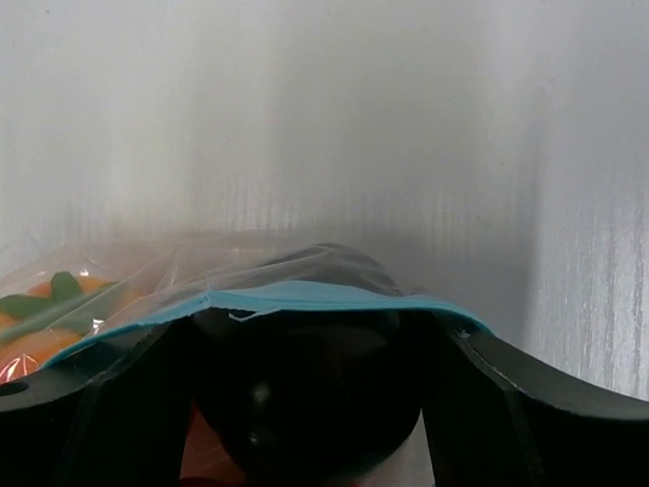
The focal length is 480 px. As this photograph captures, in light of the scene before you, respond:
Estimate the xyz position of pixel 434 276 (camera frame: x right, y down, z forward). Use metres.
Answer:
(0.035, 0.011, 0.152)

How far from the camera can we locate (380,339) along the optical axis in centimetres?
11.7

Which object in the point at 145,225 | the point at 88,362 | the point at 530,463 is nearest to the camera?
the point at 530,463

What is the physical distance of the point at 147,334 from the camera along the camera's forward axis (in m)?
0.10

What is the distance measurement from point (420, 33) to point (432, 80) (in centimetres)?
1.6

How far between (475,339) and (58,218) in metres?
0.19

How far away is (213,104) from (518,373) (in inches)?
5.61

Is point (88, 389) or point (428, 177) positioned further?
point (428, 177)

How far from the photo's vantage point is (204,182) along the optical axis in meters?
0.18

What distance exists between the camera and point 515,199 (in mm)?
142

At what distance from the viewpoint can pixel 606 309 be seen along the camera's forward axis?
135 millimetres

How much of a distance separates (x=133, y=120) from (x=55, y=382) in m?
0.14

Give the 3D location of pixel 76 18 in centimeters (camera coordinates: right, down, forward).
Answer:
(-10.7, -9.7, 20.0)

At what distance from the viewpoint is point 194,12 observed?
17.9 centimetres

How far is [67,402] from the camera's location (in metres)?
0.07

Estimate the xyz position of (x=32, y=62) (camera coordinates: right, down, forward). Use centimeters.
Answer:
(-13.3, -8.2, 21.1)

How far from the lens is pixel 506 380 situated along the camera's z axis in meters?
0.08

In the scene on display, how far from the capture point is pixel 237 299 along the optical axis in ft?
0.38

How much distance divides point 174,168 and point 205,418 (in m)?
0.10

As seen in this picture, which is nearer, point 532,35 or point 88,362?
point 88,362

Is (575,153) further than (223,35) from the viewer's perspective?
No

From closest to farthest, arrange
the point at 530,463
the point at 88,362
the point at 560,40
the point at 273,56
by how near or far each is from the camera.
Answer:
the point at 530,463
the point at 88,362
the point at 560,40
the point at 273,56

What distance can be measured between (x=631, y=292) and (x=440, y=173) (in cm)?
6.3
